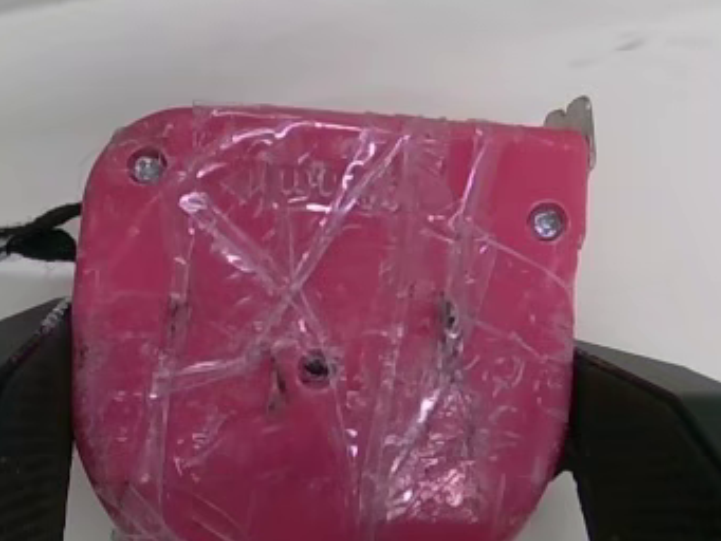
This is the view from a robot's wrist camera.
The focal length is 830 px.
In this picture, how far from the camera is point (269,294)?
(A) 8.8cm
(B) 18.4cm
(A) 8.8cm
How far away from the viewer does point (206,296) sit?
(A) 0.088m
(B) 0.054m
(A) 0.088m
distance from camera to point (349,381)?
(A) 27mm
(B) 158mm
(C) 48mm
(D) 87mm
(D) 87mm
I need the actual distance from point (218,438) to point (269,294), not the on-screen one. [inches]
0.6in
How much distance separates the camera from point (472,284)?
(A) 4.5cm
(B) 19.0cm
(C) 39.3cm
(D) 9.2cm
(D) 9.2cm
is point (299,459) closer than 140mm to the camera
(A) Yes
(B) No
(A) Yes
